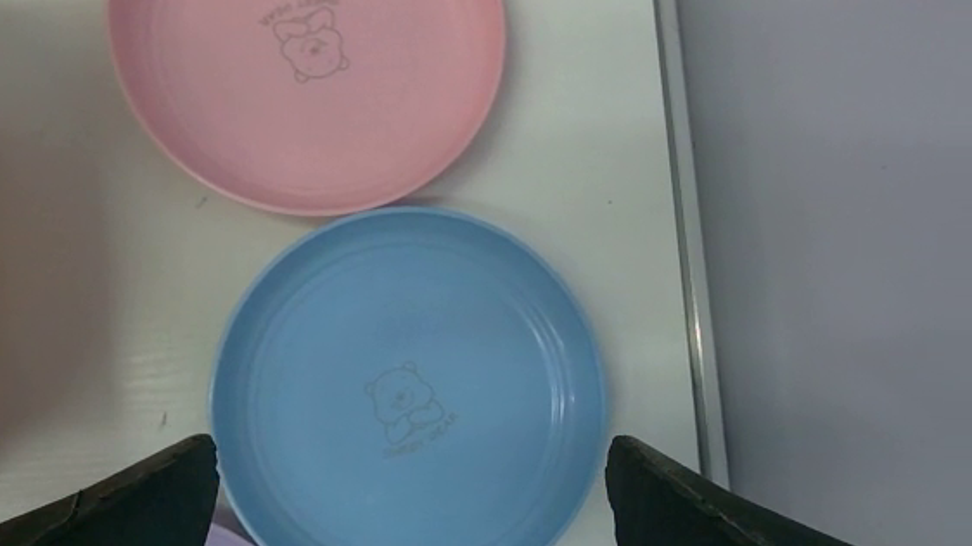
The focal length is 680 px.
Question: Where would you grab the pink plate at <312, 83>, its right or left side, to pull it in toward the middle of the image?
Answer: Right

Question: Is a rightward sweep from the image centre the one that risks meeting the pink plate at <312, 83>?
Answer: No

